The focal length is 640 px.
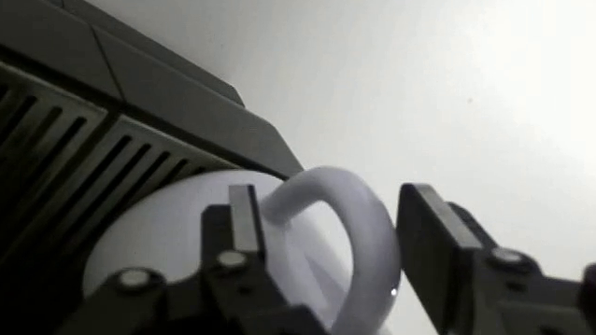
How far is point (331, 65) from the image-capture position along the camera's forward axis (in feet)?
1.001

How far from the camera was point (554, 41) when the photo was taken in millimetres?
376

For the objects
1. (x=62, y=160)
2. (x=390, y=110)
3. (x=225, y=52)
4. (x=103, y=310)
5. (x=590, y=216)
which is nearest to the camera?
(x=103, y=310)

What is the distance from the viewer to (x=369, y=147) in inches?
14.34

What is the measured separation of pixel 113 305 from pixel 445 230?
0.238 ft

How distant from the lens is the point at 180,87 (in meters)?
0.207

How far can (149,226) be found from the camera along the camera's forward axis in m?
0.181

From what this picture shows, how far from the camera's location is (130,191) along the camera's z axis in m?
0.186

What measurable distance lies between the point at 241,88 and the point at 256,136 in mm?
63

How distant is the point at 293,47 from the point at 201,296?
18.4cm

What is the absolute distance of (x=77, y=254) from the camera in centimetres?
19.4

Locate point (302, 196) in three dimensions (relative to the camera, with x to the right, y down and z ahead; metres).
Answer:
(0.001, 0.008, 0.169)

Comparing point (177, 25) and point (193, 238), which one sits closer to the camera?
point (193, 238)

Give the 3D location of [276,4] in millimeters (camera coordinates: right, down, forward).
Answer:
(-10, -68, 264)

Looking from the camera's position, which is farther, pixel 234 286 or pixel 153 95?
pixel 153 95

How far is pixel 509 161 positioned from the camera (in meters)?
0.447
